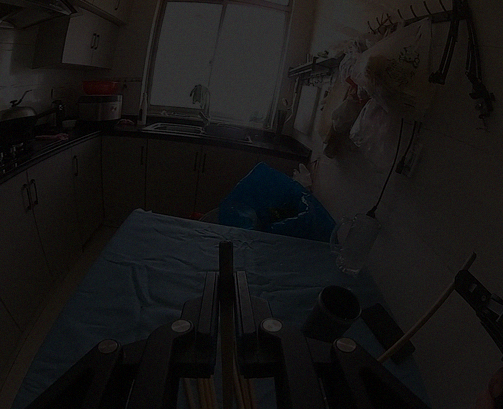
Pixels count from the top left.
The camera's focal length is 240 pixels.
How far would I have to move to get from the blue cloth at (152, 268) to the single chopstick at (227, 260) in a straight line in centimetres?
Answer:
40.8 cm.
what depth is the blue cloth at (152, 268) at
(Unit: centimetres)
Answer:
45.7 cm.
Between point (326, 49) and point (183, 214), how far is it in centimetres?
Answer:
142.2 cm.
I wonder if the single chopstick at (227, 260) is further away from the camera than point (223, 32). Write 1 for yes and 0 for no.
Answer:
0
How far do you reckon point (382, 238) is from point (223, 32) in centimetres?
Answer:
200.3 cm.
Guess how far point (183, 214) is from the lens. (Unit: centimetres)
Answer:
167.6 cm.
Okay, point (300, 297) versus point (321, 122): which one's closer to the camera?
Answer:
Point (300, 297).
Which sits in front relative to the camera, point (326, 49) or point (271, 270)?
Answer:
Point (271, 270).
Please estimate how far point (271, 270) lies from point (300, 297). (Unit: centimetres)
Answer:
10.0 cm.
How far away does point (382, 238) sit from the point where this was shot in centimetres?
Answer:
75.2 cm.
